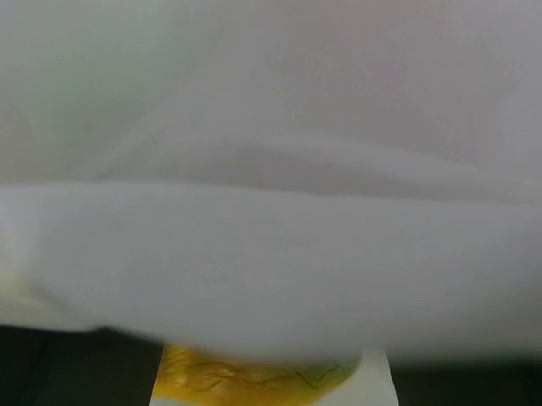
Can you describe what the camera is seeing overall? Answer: A blurry, whitish, translucent sheet or bag-like material fills most of the view, very close to the camera. Below it, part of a shiny yellow-orange thing with a greenish patch and thin dark lines shows on a pale area. The bottom corners are dark.
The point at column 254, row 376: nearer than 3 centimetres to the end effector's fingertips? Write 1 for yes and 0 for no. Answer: 0
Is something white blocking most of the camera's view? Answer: Yes, a blurry white material.
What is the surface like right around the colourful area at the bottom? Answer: Pale, whitish
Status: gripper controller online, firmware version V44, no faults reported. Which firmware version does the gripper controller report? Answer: The gripper controller reports firmware version V44.
